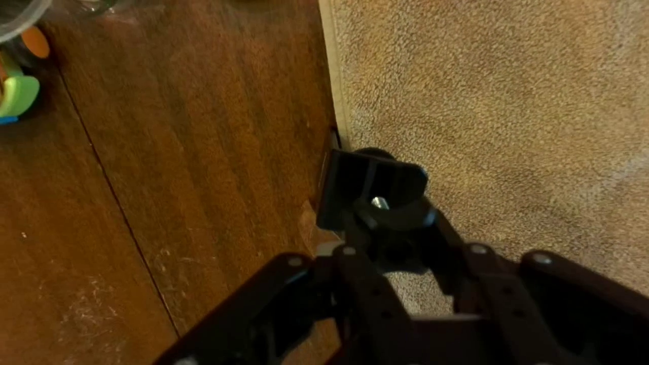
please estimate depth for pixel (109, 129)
254 mm
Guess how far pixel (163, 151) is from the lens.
259 mm
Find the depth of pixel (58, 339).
312 mm
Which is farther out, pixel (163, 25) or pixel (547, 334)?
pixel (163, 25)
